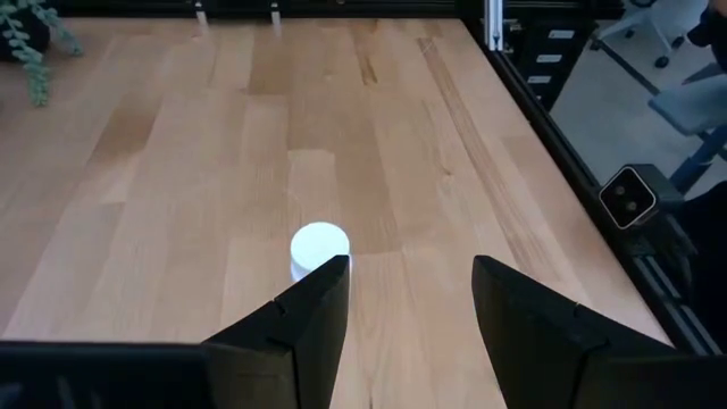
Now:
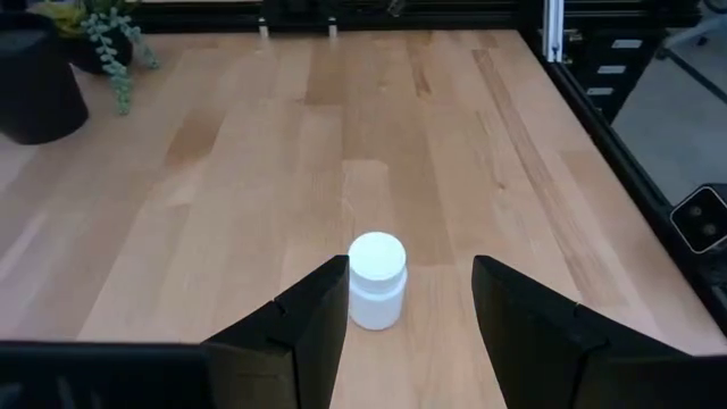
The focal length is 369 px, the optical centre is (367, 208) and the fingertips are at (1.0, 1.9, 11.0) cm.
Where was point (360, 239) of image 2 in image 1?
[304, 229]
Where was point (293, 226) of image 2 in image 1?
[237, 219]
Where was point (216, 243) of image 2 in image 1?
[154, 241]
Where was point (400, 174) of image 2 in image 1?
[346, 163]
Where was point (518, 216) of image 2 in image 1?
[463, 201]
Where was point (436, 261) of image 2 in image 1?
[383, 249]
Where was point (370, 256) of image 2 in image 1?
[315, 245]
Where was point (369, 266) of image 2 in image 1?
[313, 256]
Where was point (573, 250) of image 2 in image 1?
[514, 231]
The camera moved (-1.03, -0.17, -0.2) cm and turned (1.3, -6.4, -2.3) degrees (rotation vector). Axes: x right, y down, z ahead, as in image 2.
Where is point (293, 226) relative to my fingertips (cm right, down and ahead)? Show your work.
In image 1: (237, 219)
Lens distortion: small
Without the rotation = (237, 219) rotated by (-1.3, 6.4, 2.3) degrees = (281, 223)
Shift in x = 281 - 293 = -12 px
Pixels from centre = 281 - 367 = -86 px
Depth = (focal length * move right - pixels from centre * move ahead) / shift = (369 * (-1.03) - (-86) * (-0.2)) / (-12) = (-380.07 - 17.2) / (-12) = -397.27 / (-12) = 33.1 cm
Right of the camera = (x - centre x) * depth / focal length = (293 - 367) * 33.1 / 369 = -6.6 cm
Down from the camera = (y - centre y) * depth / focal length = (226 - 208) * 33.1 / 369 = 1.6 cm
From the fingertips = (right, down, depth) - fingertips = (-6.6, 1.6, 33.1) - (1.0, 1.9, 11.0) = (-7.6, -0.3, 22.1) cm
Between the fingers? no
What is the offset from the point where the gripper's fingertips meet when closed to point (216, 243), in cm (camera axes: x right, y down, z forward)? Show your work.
In image 1: (154, 241)
Lens distortion: small, but the point shifts too little to triangulate reliably
Estimated depth ≈ 31.1 cm
Right of the camera = (x - centre x) * depth / focal length = (216 - 367) * 31.1 / 369 = -12.7 cm
Down from the camera = (y - centre y) * depth / focal length = (243 - 208) * 31.1 / 369 = 2.9 cm
From the fingertips = (right, down, depth) - fingertips = (-12.7, 2.9, 31.1) - (1.0, 1.9, 11.0) = (-13.7, 1.0, 20.1) cm
Between the fingers? no
